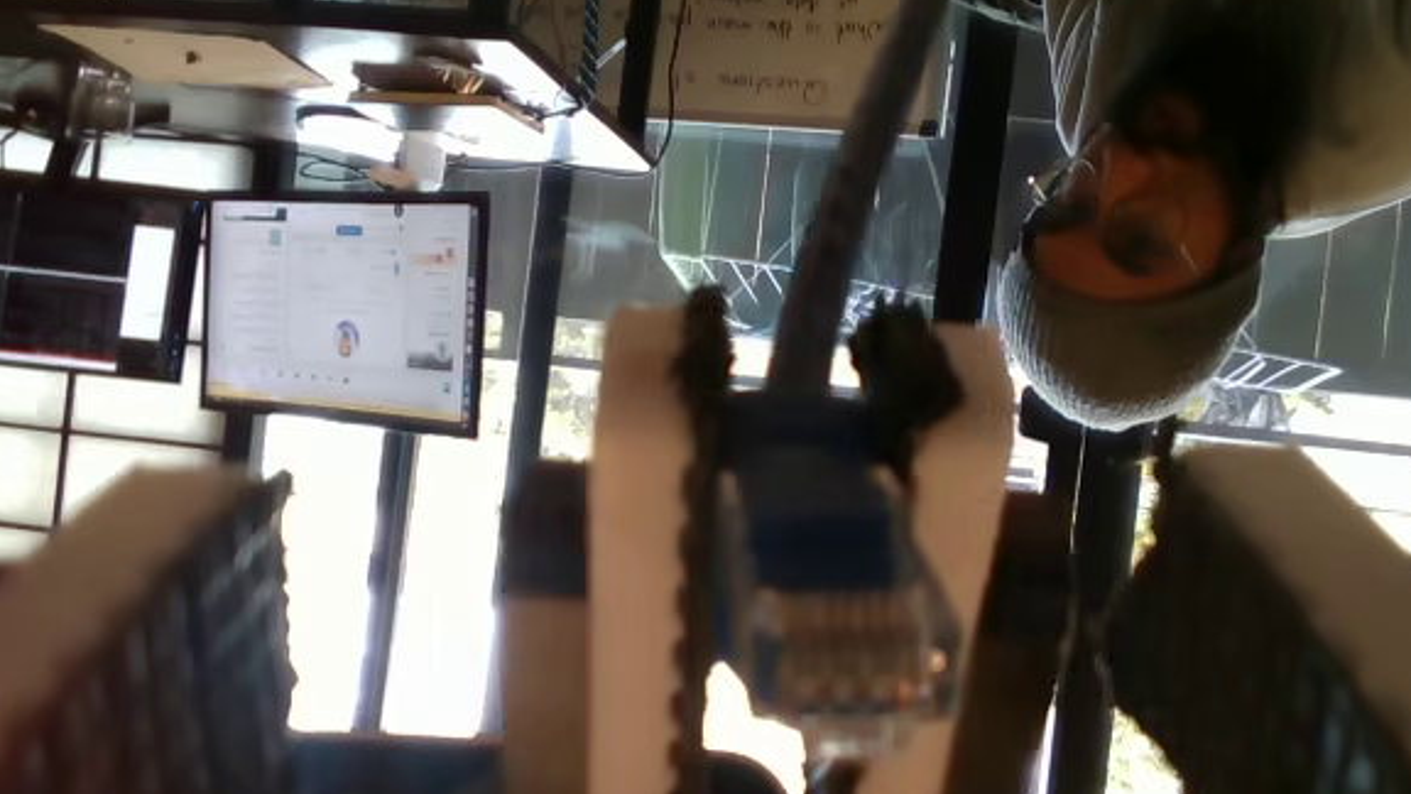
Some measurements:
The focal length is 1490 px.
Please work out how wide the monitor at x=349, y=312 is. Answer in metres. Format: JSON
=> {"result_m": 0.32}
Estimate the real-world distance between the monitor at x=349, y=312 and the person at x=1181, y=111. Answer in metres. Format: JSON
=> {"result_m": 1.29}
